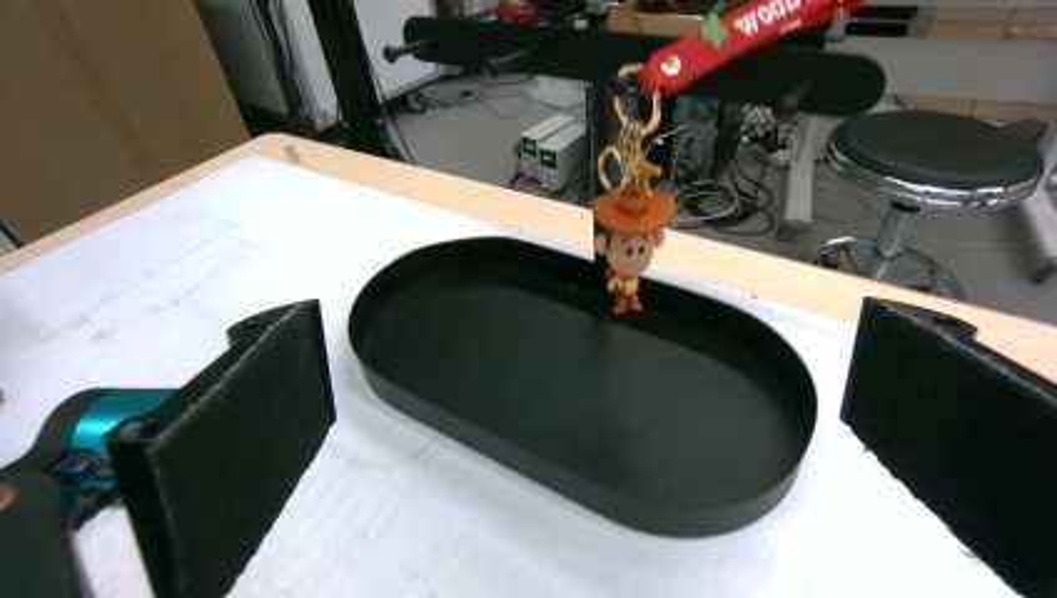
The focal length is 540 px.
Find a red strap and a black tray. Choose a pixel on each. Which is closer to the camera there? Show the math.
Red strap: pixel (736, 26), depth ≈ 21.6 cm
Black tray: pixel (644, 407), depth ≈ 32.2 cm
Comparison: 21.6 < 32.2
Answer: red strap
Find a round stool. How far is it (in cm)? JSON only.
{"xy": [941, 160], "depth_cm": 88.0}
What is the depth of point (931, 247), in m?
1.41
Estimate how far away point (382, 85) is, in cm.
227.1
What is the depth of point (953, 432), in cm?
7.3
